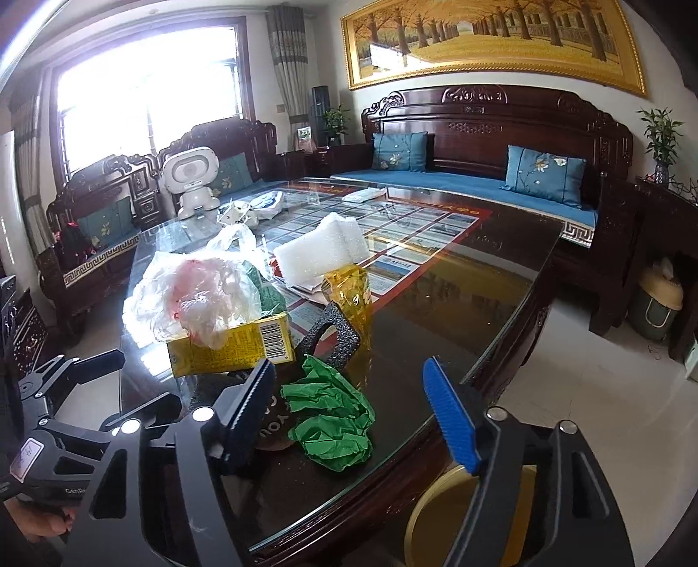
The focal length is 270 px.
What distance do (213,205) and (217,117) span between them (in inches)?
67.30

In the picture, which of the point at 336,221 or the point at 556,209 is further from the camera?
the point at 556,209

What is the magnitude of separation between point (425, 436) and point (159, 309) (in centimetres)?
25.6

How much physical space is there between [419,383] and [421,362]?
0.026 m

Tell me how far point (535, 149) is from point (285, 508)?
186.1cm

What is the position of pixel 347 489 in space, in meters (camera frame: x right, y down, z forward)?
(0.000, 0.134, 0.148)

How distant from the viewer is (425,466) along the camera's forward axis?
290 millimetres

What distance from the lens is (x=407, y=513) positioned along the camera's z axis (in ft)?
0.965

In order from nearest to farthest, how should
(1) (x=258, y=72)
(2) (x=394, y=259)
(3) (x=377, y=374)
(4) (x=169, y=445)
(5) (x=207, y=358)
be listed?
(4) (x=169, y=445)
(5) (x=207, y=358)
(3) (x=377, y=374)
(2) (x=394, y=259)
(1) (x=258, y=72)

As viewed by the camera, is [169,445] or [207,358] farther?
[207,358]

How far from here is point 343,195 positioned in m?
0.909

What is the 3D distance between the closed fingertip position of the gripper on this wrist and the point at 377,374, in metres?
0.117

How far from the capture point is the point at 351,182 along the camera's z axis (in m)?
1.147

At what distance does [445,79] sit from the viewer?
1.403 metres

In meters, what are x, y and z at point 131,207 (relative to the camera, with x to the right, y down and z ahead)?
(-1.771, -0.699, 1.576)

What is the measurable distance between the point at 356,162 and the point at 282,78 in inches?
51.61

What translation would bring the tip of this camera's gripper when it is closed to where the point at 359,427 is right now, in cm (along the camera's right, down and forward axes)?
(0.7, 5.5, 3.8)

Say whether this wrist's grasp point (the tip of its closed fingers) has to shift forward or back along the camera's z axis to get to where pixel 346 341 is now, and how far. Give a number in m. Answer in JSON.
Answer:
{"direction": "forward", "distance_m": 0.074}

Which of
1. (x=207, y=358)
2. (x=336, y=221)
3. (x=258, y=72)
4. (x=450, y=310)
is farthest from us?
(x=258, y=72)

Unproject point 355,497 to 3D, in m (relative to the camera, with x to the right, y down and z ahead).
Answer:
(0.006, 0.149, 0.154)

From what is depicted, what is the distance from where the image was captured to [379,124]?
200.6cm

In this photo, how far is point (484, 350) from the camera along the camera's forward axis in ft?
0.795

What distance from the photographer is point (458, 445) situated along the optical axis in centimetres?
7.2

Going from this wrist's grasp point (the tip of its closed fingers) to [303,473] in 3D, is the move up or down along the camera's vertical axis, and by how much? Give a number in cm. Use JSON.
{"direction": "down", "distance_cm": 9.4}

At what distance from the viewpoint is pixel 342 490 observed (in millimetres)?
148

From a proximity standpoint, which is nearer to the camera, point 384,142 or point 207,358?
point 207,358

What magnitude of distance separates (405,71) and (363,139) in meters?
0.798
